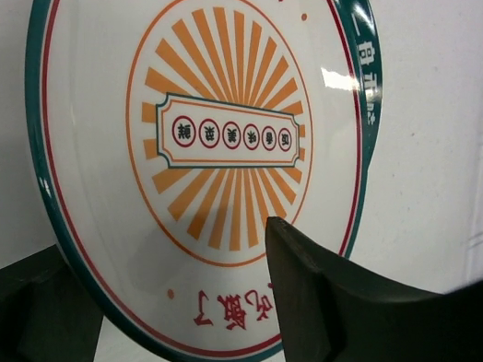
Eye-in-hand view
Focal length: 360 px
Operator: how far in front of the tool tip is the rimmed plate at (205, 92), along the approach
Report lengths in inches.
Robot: Approximately 1.5 in
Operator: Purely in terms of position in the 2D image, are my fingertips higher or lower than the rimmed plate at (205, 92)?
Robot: Lower
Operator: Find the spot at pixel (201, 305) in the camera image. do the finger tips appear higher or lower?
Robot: Higher
